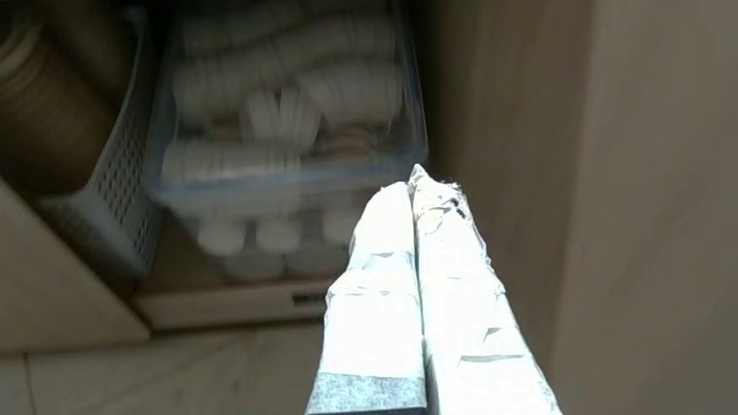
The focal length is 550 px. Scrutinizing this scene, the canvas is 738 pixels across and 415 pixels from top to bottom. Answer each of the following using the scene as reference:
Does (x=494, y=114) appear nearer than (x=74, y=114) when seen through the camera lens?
Yes

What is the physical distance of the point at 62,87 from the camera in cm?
60.3

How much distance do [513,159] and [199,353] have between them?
607 mm

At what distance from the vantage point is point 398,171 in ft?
1.83

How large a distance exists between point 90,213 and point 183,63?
0.22 metres

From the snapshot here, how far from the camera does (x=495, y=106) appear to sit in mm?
356

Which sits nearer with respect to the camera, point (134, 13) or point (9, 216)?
point (9, 216)

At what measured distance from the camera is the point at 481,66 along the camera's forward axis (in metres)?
0.39

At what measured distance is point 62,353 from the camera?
2.593 ft

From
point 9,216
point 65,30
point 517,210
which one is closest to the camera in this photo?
point 517,210

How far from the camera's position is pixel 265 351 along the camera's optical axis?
2.545ft

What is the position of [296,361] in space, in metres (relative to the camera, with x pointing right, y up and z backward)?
(-0.103, -0.218, -0.764)

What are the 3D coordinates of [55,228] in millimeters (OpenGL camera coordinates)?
(-311, -21, -536)

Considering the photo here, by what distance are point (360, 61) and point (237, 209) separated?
0.785 ft

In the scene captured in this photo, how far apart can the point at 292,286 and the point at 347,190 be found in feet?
0.63

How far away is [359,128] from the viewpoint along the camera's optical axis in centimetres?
68.8

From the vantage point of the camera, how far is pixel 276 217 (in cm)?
64.0

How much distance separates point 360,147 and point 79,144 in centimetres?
32.4

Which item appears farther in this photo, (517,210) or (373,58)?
(373,58)

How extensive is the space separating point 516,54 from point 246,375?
611 mm

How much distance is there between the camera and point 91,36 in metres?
0.67

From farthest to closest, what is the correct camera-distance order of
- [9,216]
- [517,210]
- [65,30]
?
[65,30], [9,216], [517,210]

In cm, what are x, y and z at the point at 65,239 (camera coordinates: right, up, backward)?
(-31.0, -3.3, -55.2)
